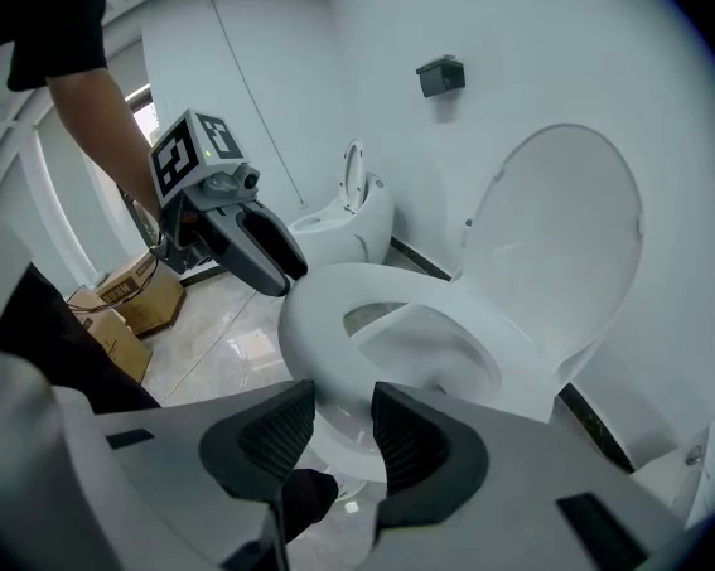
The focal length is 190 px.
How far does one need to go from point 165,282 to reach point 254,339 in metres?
1.141

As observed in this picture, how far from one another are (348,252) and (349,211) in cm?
29.5

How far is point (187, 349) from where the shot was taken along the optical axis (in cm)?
93.3

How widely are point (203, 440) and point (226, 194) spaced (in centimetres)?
21.0

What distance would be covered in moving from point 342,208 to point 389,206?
0.325 metres

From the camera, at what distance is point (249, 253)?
0.519ft

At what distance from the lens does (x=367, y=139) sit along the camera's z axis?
4.132 feet

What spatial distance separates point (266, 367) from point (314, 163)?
1.564 meters

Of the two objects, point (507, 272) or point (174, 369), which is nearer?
point (507, 272)

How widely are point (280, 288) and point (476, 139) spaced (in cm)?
89.1

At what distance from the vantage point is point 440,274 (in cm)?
111.4

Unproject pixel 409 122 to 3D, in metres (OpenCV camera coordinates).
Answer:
(0.290, -0.879, 0.852)

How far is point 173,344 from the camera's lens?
3.185ft

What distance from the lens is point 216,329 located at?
1.054m

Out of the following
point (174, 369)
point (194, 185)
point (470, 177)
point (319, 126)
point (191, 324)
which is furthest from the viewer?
point (319, 126)

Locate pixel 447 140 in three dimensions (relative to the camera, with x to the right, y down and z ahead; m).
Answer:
(0.409, -0.652, 0.713)

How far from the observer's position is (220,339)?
985mm

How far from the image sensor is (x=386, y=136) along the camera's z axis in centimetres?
106.6

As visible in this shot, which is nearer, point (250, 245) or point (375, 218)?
point (250, 245)

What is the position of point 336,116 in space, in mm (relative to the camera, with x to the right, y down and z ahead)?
(-151, -1372, 1263)

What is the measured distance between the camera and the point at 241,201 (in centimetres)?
18.8

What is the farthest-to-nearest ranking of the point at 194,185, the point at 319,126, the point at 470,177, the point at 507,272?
the point at 319,126, the point at 470,177, the point at 507,272, the point at 194,185
